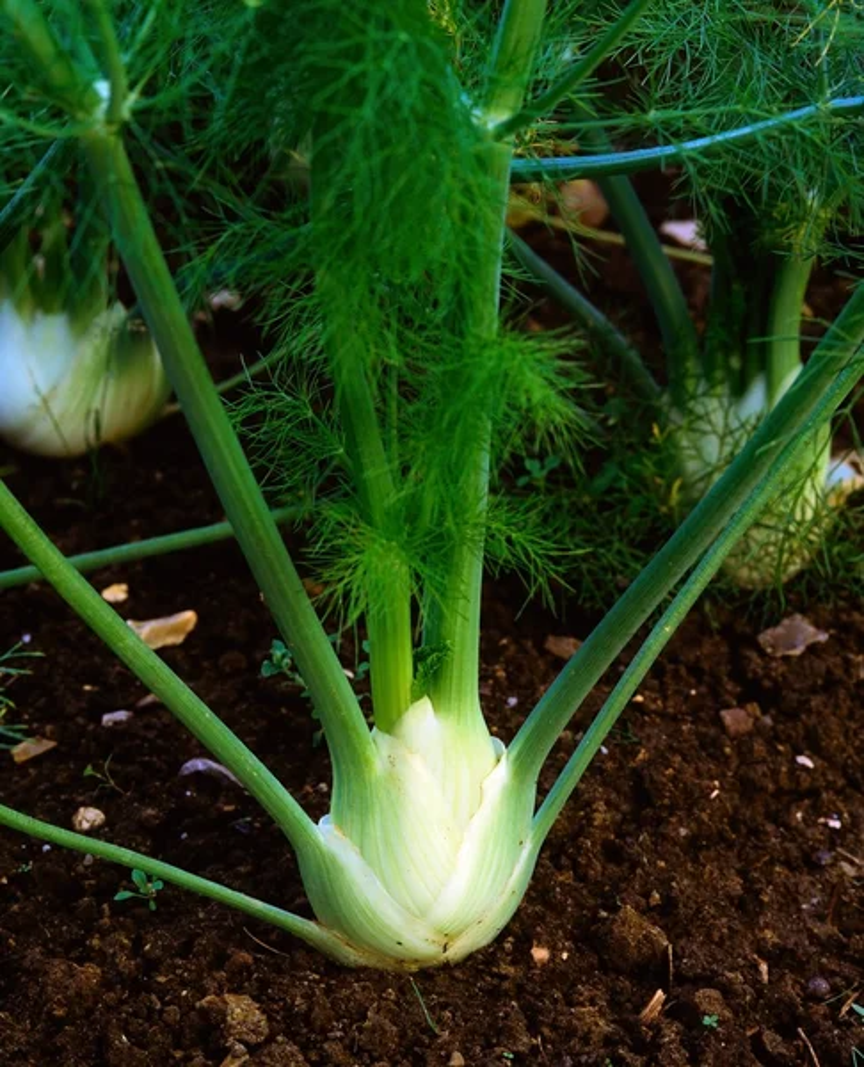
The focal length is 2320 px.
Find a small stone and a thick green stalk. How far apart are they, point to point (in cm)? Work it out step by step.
Small stone: pixel (792, 637), depth ≈ 114.7 cm
Thick green stalk: pixel (228, 457), depth ≈ 79.2 cm
Offset in the image plane ≈ 25.9 cm
Depth offset = 114.7 - 79.2 = 35.5 cm
Straight-line distance = sqrt(offset in the image plane^2 + depth offset^2) = sqrt(25.9^2 + 35.5^2) = 43.9 cm
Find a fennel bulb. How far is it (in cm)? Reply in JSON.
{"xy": [424, 847], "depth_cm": 88.1}
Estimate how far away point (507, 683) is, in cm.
109.5
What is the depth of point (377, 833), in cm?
88.2
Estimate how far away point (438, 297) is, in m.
0.826
